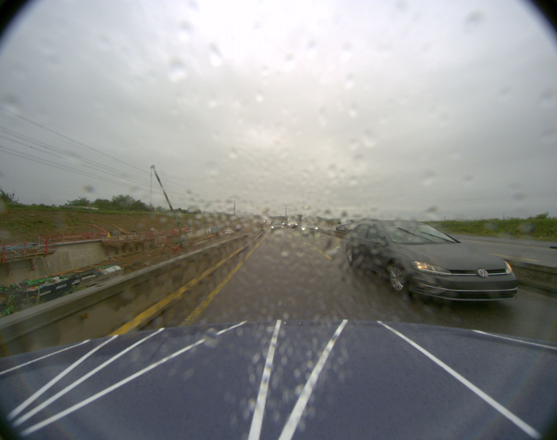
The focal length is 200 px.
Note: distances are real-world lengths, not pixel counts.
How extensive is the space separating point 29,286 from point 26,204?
27.0m

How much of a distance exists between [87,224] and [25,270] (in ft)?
55.0

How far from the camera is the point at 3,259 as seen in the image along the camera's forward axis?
2129 centimetres

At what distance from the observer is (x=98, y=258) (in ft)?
112

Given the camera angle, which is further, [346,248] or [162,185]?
[162,185]

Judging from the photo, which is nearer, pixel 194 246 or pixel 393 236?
pixel 393 236

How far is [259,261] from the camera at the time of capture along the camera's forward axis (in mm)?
8179

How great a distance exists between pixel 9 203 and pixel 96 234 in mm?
12464

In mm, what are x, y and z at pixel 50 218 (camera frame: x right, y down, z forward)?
(-40712, -665, 34759)

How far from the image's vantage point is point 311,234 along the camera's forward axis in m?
21.6

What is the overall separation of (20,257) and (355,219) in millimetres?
37254

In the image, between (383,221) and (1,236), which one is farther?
(383,221)

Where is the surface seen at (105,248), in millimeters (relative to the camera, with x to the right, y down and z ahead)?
(-31776, 4842, 35660)

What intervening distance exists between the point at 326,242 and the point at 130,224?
54830 millimetres

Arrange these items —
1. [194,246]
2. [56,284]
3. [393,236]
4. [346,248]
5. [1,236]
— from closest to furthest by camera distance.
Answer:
[393,236] < [346,248] < [56,284] < [1,236] < [194,246]

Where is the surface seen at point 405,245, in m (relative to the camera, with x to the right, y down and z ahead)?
(3.06, 0.56, 4.75)

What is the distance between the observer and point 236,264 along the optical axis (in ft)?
25.8

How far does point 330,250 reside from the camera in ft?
34.6

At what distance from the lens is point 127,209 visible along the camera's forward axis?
67.3 meters

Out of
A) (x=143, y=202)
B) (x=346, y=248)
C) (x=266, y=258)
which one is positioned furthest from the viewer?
(x=143, y=202)

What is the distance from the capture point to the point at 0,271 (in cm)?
2247

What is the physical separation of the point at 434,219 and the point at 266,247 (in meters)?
32.6

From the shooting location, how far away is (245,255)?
962 cm
